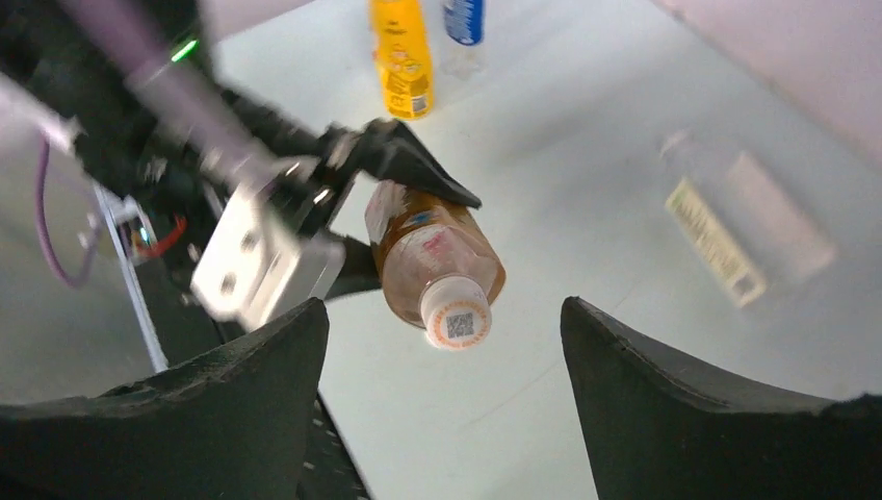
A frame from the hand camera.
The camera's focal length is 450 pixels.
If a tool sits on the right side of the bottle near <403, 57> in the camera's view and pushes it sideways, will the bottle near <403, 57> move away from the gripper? yes
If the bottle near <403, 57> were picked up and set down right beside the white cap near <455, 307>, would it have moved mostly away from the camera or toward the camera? toward the camera
